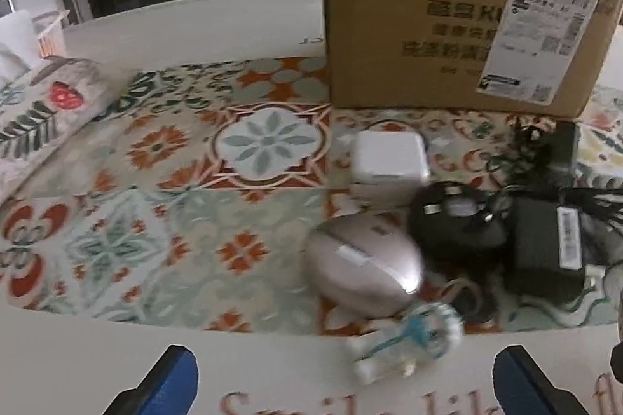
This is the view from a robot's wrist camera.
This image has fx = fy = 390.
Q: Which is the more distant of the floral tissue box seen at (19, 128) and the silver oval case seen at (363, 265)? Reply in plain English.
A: Between the silver oval case seen at (363, 265) and the floral tissue box seen at (19, 128), the one that lies farther from the camera is the floral tissue box.
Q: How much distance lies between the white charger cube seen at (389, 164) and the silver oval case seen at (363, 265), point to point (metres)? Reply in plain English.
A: Measured in 3D, the distance from the white charger cube seen at (389, 164) to the silver oval case seen at (363, 265) is 0.074 m.
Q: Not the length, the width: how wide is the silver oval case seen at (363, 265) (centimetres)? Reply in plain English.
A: The silver oval case seen at (363, 265) measures 6.2 cm across.
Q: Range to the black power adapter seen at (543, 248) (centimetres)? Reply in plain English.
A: The range from the camera to the black power adapter seen at (543, 248) is 18.6 cm.
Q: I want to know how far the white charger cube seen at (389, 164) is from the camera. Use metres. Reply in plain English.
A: The z-distance from the camera to the white charger cube seen at (389, 164) is 0.224 m.
